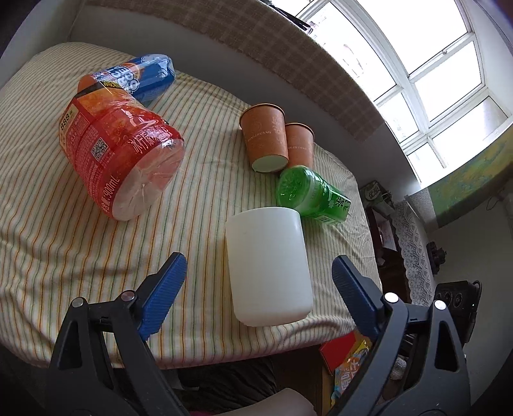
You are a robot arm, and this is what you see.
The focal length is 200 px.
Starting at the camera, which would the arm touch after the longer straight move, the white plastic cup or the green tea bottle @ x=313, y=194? the green tea bottle
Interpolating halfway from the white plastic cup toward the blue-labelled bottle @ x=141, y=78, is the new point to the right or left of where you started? left
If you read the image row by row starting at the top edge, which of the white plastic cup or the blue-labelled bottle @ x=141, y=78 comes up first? the blue-labelled bottle
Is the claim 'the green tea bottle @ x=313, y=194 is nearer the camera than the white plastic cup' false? yes
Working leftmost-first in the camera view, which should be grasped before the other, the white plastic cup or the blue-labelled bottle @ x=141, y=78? the blue-labelled bottle
